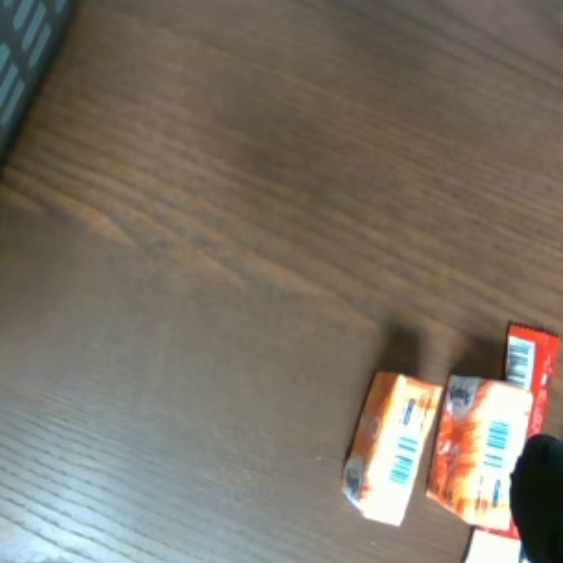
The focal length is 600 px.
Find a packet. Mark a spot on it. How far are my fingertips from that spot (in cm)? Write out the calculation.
Where the fingertips would meet: pixel (216, 468), depth ≈ 9.5 cm
Packet: pixel (399, 405), depth ≈ 31.2 cm
Ahead = object depth - fingertip depth = 31.2 - 9.5 = 21.7 cm
Right of the fingertips ≈ 9.3 cm
Down from the fingertips ≈ 4.4 cm
Distance = √(ahead² + right² + down²) = √(21.7² + 9.3² + 4.4²) = 24.0 cm
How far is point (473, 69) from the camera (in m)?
0.397
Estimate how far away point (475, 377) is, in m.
0.333
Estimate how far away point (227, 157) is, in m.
0.383
